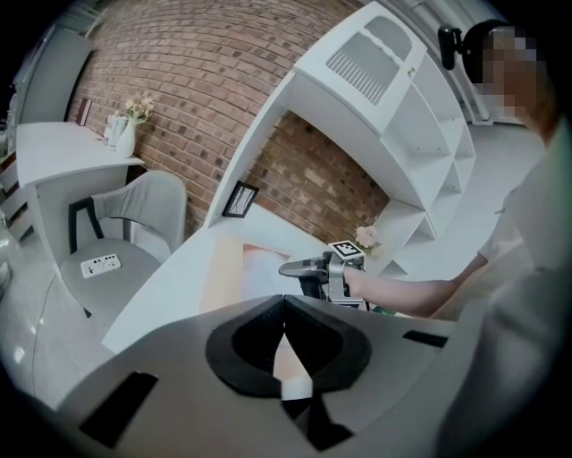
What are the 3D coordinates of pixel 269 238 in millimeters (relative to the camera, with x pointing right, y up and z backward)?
(-62, -41, -596)

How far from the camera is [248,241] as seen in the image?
349mm

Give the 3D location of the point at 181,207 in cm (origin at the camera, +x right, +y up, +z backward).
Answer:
(-42.6, 8.9, -48.7)

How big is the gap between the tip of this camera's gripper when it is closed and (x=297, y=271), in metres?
0.190

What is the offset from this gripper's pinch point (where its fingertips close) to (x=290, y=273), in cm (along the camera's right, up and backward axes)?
(0.7, -4.8, -19.0)

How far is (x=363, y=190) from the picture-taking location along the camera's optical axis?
691 mm

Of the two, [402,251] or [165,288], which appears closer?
[165,288]

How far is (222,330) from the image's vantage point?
0.052m

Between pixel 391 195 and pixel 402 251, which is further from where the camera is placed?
pixel 402 251

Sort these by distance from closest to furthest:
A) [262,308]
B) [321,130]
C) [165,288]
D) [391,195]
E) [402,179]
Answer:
[262,308]
[165,288]
[402,179]
[321,130]
[391,195]

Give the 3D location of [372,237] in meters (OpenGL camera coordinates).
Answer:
(0.407, -0.038, -0.553)

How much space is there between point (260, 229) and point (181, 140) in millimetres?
610

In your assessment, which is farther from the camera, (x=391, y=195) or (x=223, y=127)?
(x=391, y=195)

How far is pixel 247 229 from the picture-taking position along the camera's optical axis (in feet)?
1.798

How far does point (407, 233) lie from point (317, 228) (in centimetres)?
45.8

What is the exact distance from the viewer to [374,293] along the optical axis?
0.732 ft

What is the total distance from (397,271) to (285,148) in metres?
0.940

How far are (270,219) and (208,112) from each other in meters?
0.612

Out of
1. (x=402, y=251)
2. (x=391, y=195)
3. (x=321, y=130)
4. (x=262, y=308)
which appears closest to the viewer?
(x=262, y=308)

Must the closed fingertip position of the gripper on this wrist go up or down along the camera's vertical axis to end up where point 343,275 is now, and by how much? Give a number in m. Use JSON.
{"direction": "down", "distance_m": 0.041}

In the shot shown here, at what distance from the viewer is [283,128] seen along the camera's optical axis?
1.794ft

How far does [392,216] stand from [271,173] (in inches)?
26.02

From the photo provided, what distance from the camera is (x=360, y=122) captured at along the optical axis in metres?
0.298

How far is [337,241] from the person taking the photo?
2.671 feet

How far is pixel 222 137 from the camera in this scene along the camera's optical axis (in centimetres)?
53.4

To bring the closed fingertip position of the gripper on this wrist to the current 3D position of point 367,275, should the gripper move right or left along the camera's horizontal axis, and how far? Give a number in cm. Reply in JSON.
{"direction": "right", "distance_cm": 17.0}

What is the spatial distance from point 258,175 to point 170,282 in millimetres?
573
